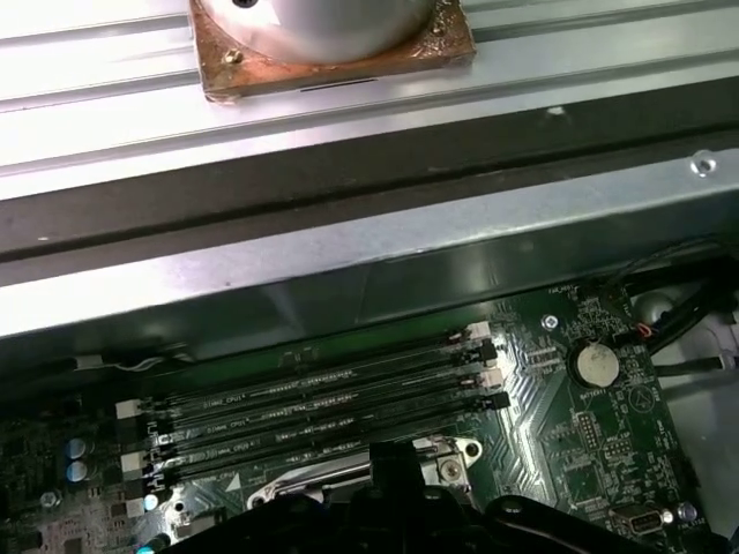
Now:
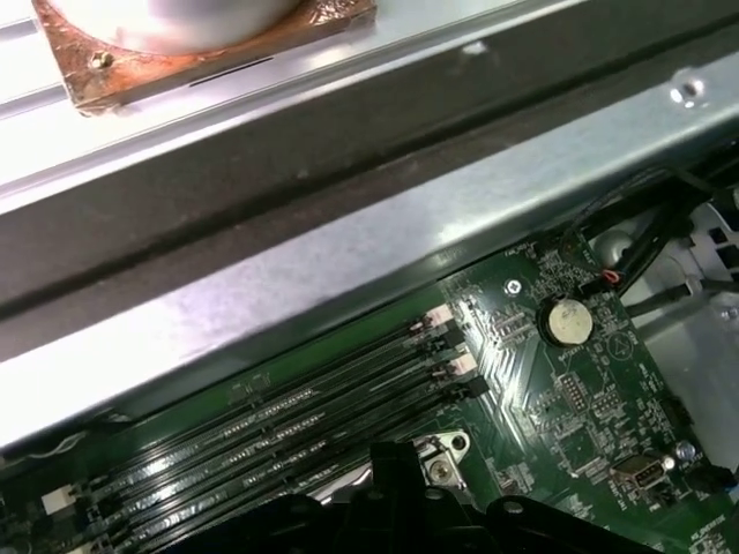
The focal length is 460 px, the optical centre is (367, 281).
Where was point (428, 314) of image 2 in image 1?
[469, 327]
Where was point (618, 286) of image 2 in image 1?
[650, 343]
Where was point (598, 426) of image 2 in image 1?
[606, 467]
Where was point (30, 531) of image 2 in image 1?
[96, 432]
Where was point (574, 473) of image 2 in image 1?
[574, 505]
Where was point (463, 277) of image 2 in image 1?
[506, 303]
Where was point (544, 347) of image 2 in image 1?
[568, 383]
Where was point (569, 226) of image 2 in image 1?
[613, 277]
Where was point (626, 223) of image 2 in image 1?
[670, 288]
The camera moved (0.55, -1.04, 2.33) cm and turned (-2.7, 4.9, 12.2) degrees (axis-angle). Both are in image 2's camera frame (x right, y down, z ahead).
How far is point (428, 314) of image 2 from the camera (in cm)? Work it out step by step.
Match in image 1: (469, 327)
Lens distortion: small
Corrected for the turn = (469, 327) rotated by (2.7, -4.9, -12.2) degrees = (433, 287)
Parallax in y = 287 - 314 = -27 px
Pixels from centre = 287 - 281 = 6 px
Depth = (focal length * move down - pixels from centre * move ahead) / parallax = (460 * (-1.04) - 6 * 2.33) / (-27) = (-478.4 - 13.98) / (-27) = -492.38 / (-27) = 18.2 cm
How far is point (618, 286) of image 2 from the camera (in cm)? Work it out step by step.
Match in image 1: (650, 343)
Lens distortion: small
Corrected for the turn = (650, 343) rotated by (2.7, -4.9, -12.2) degrees = (602, 265)
Parallax in y = 265 - 286 = -21 px
Pixels from centre = 265 - 281 = -16 px
Depth = (focal length * move down - pixels from centre * move ahead) / parallax = (460 * (-1.04) - (-16) * 2.33) / (-21) = (-478.4 - (-37.28)) / (-21) = -441.12 / (-21) = 21.0 cm
